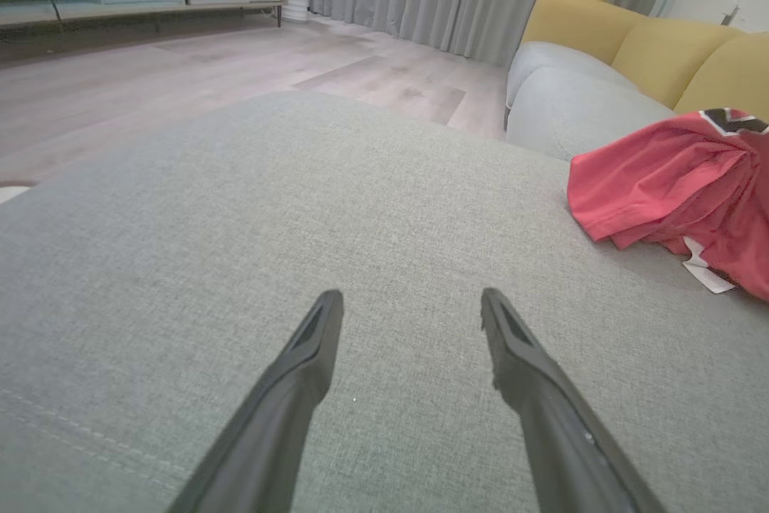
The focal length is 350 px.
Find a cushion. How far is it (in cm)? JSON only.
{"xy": [576, 111], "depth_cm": 79.0}
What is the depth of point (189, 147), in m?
0.284
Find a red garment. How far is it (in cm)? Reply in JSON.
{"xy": [690, 179], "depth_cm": 25.0}
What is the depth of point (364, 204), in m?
0.258
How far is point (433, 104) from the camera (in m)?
1.822
